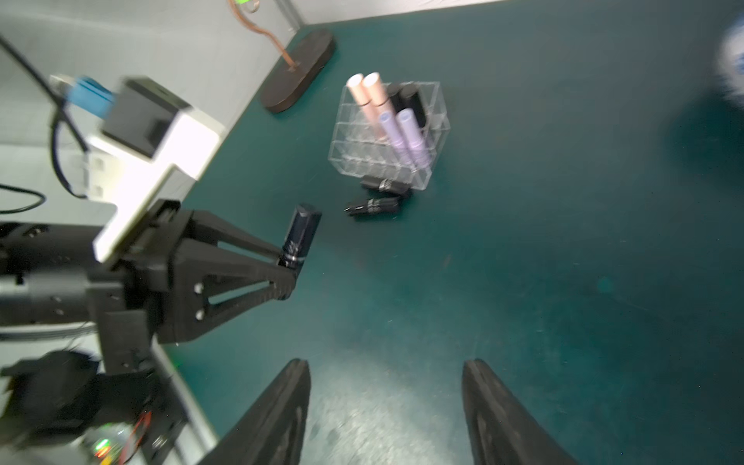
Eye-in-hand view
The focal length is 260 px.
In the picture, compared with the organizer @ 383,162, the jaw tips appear lower.
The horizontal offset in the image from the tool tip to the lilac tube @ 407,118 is 0.029 metres to the right.
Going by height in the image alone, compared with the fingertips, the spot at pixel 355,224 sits higher.
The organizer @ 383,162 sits 0.328 metres from the gripper's fingertips.
